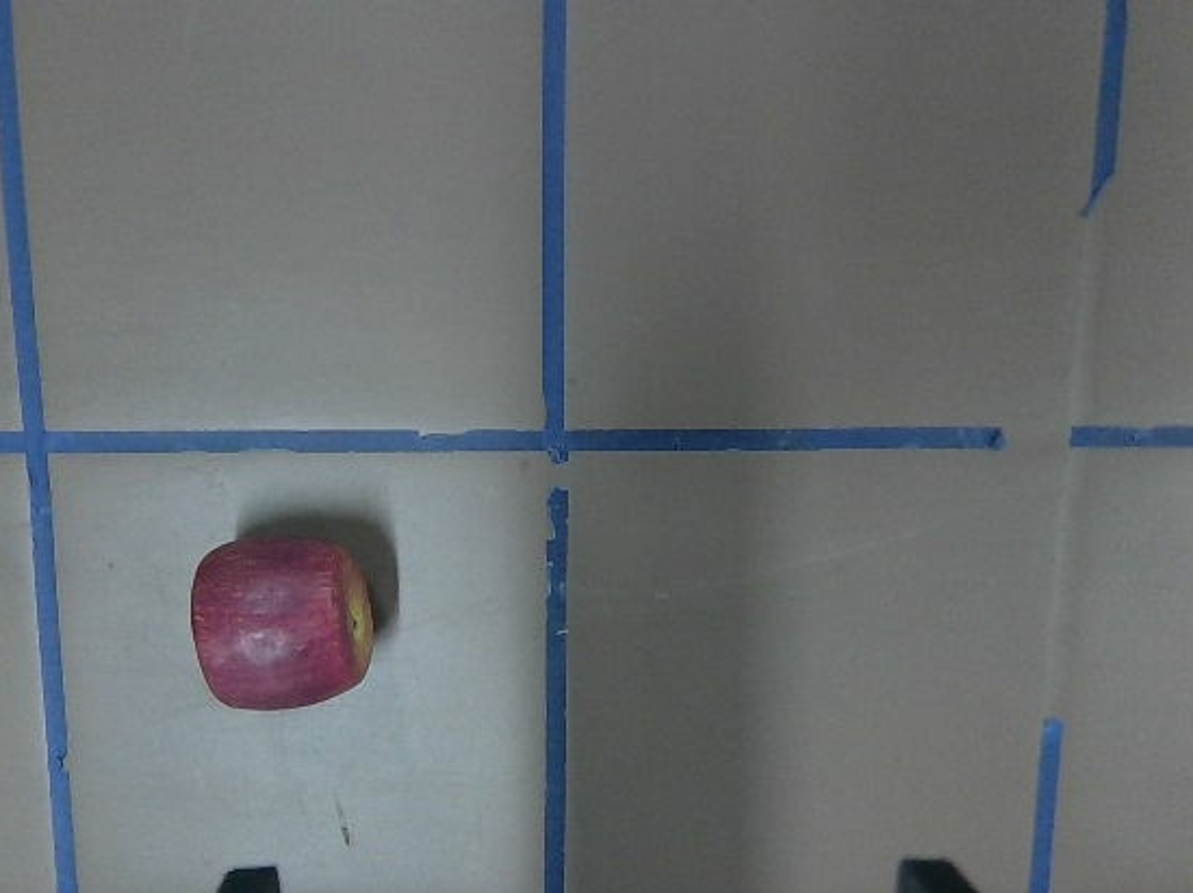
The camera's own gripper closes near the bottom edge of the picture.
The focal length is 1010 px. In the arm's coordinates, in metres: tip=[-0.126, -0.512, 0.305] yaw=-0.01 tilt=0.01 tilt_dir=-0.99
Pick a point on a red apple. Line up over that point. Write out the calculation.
Red apple: at (283, 623)
Where the gripper would land: (531, 564)
Error right in the image ≈ -0.103 m
Error up in the image ≈ -0.011 m
Image right, in the arm's axes = (cos(yaw), sin(yaw)) = (cos(-0.01), sin(-0.01)) = (1.000, -0.010)
Image up, in the arm's axes = (-sin(yaw), cos(yaw)) = (0.010, 1.000)
Move = error right * image right + error up * image up = -0.103 * (1.000, -0.010) + (-0.011) * (0.010, 1.000) = (-0.103, -0.010) m
New position = tip + move = (-0.126, -0.512) + (-0.103, -0.010) = (-0.229, -0.522) m
Distance to move = sqrt((-0.103)^2 + (-0.010)^2) = 0.103 m
Lined up already (within 0.02 m)? 0.103 >= 0.02, so no
